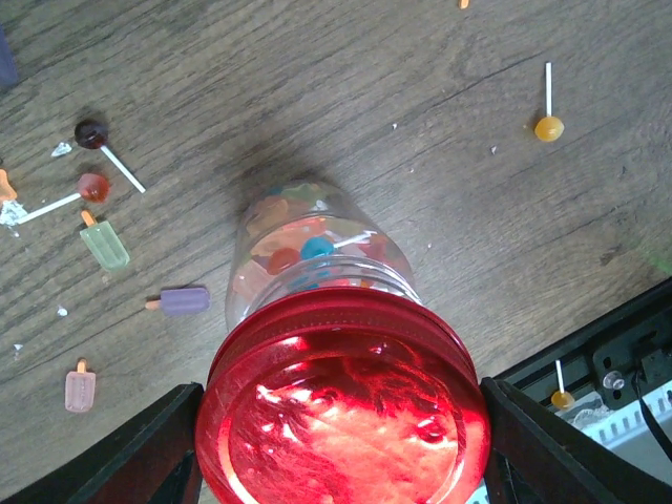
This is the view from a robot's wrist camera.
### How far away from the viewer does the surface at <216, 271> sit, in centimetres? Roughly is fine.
24 cm.

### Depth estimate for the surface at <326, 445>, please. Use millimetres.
82 mm.

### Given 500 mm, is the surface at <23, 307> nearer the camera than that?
Yes.

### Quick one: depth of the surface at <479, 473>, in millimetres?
85 mm.

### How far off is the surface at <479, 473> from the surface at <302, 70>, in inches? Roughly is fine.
8 in.

